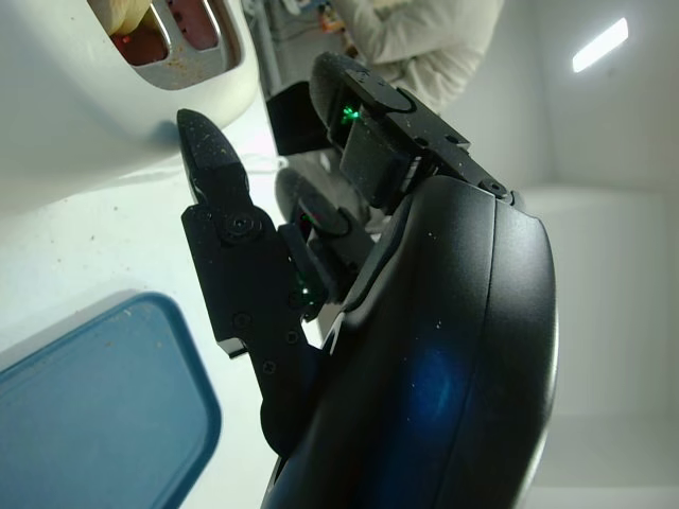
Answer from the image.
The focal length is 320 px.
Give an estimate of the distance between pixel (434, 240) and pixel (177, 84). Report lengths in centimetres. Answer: Approximately 10 cm
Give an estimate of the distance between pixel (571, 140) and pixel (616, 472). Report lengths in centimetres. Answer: Approximately 295 cm
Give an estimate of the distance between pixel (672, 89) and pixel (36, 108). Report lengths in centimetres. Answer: Approximately 358 cm
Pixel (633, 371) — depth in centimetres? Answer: Approximately 277 cm
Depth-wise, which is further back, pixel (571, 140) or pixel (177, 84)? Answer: Pixel (571, 140)
